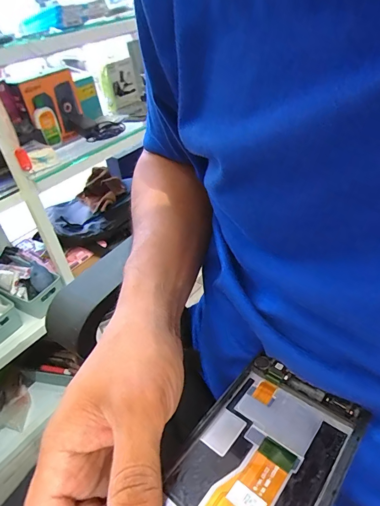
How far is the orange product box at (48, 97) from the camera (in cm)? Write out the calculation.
Edges: (43, 75), (64, 141)
Physical size: about 19.6 cm
Size in the image = sqrt((64 - 43)^2 + (141 - 75)^2) = 69 px
Focal length: about 350 px
Distance = focal length * physical size / size in the image = 350 * 19.6 / 69 = 99.4 cm
